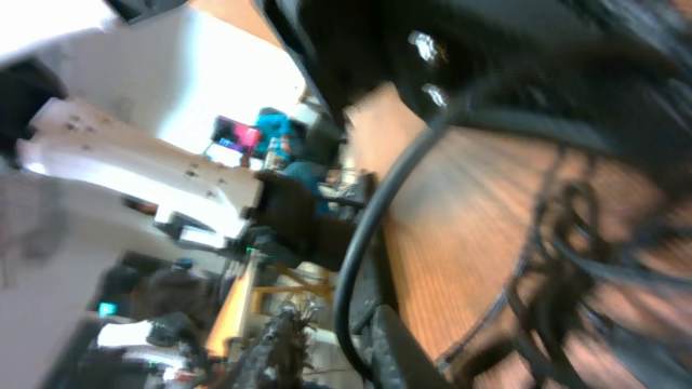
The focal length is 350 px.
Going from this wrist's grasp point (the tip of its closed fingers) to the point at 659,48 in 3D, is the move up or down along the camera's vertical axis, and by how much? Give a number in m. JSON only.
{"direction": "up", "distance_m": 0.059}

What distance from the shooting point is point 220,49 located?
10.906 ft

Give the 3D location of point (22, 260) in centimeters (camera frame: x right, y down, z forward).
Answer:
(-347.2, 73.6, 375.9)

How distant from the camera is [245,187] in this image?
0.364m

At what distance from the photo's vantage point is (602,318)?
0.174 meters

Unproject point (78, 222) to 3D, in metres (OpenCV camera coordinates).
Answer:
(-3.082, 0.339, 4.046)

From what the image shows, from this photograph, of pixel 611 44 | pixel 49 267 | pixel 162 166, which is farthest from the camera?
pixel 49 267

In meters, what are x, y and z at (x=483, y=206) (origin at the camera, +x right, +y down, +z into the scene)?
(0.115, 0.011, 0.284)

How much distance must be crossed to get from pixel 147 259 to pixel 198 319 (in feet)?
6.566

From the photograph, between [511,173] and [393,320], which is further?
[511,173]

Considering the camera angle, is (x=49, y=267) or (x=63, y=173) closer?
(x=63, y=173)

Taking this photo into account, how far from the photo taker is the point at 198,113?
362.5cm

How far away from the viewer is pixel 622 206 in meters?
0.183

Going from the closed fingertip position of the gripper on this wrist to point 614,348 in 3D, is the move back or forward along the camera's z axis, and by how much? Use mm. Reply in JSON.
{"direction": "forward", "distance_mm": 71}

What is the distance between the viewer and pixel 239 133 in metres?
2.764

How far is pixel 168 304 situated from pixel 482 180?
2714mm

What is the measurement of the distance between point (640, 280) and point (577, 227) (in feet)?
0.145

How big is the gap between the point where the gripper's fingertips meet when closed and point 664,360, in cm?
15.1

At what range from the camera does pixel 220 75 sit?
11.280 ft

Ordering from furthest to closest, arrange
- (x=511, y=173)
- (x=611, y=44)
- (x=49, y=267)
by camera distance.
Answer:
(x=49, y=267) → (x=511, y=173) → (x=611, y=44)

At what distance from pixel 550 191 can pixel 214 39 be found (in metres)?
3.635

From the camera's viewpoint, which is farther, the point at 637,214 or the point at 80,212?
the point at 80,212

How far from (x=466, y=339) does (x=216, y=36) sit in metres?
3.636

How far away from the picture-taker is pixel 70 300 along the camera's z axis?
3.786 m

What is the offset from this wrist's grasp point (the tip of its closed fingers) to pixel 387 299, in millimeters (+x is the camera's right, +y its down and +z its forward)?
(45, 73, 259)

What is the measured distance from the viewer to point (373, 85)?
12.4 cm

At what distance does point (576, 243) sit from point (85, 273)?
495.5cm
